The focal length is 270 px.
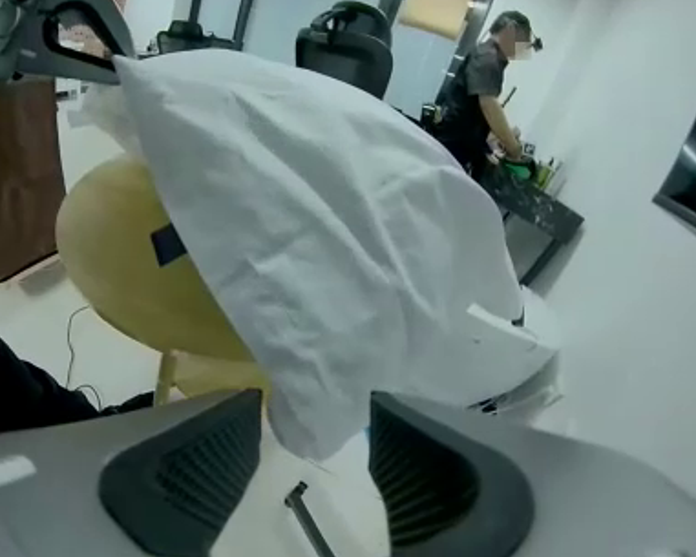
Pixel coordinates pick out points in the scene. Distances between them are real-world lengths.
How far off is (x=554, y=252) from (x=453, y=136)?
83.1 centimetres

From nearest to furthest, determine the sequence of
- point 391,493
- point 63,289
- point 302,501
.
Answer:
1. point 391,493
2. point 302,501
3. point 63,289

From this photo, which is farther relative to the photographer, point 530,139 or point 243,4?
point 243,4

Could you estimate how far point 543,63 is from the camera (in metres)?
1.51

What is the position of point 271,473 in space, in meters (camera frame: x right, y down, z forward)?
(-0.211, 0.581, 0.710)

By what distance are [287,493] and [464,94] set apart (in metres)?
1.92

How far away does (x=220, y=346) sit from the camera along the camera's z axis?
0.744 feet

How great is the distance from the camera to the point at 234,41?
98.65 inches

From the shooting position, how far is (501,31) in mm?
1104

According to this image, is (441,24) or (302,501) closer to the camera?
(302,501)

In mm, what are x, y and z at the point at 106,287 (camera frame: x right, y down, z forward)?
(-236, 13, 214)

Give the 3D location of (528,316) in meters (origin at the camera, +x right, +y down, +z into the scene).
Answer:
(0.614, 0.136, 0.867)

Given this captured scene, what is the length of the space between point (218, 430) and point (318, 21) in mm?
993

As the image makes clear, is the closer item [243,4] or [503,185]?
[503,185]

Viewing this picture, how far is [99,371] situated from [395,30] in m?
3.30

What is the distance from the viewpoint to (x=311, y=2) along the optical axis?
209.9 cm

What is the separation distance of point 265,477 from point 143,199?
2.606ft

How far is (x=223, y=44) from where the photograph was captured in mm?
2548

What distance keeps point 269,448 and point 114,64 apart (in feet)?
3.09

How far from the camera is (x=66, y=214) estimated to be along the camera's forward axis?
0.25 m

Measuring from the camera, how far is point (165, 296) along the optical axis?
23.6cm

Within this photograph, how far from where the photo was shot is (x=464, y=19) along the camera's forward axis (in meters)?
1.83

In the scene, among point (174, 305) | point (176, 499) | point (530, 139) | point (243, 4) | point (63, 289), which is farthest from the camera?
point (243, 4)
